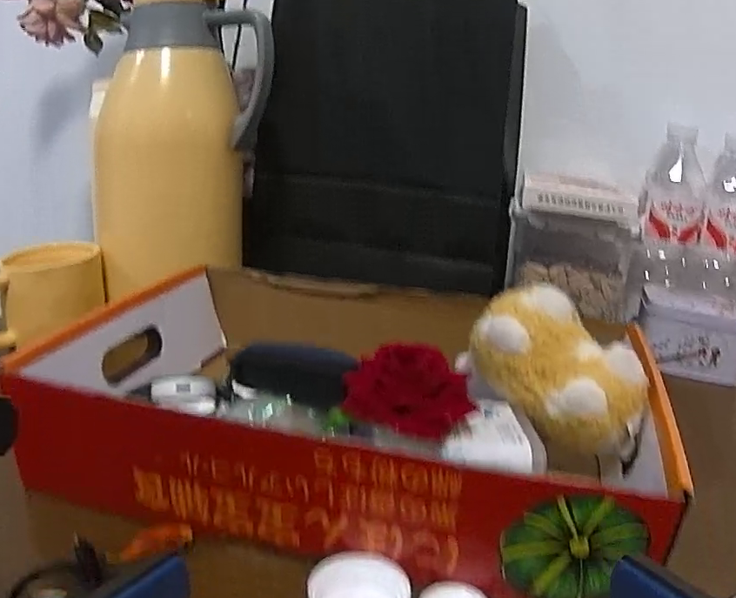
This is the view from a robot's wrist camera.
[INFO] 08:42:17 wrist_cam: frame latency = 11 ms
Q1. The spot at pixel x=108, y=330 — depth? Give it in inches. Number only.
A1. 15.1

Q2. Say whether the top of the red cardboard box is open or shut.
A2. The top of the box is open.

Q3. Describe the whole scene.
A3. A red cardboard box with orange edges sits on a brown surface, holding a red flower, a yellow plush toy, a dark case and other small items. Behind it are a yellow jug with a grey handle, a yellow mug, a tall black object, and clear plastic bottles and containers against a pale wall.

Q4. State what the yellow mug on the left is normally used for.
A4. Holding drinks.

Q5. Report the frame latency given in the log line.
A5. The frame latency is 11 ms.

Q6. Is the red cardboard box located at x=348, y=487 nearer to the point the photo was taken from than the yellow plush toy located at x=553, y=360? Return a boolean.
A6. true

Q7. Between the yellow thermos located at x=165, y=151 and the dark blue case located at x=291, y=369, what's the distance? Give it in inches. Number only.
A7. 11.7

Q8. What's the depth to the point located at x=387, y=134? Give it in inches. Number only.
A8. 23.8

